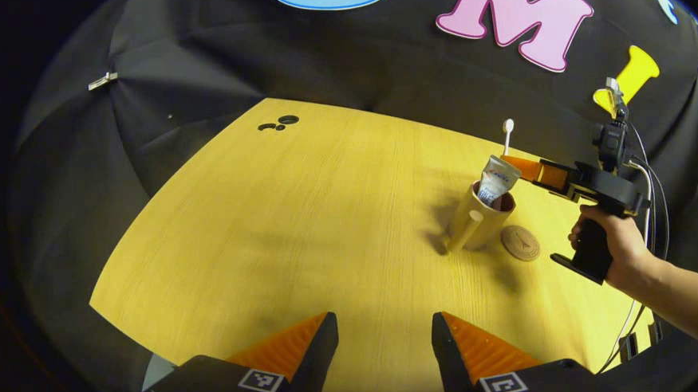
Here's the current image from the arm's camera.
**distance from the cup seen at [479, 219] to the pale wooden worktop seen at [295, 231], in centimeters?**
26.4 centimeters

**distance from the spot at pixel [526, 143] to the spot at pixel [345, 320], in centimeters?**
73.5 centimeters

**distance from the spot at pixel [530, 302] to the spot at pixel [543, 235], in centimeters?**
19.1 centimeters

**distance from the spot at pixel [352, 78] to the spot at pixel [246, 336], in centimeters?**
63.9 centimeters

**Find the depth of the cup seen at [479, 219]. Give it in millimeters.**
302 millimeters

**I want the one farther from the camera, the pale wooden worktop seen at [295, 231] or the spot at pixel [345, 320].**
the pale wooden worktop seen at [295, 231]

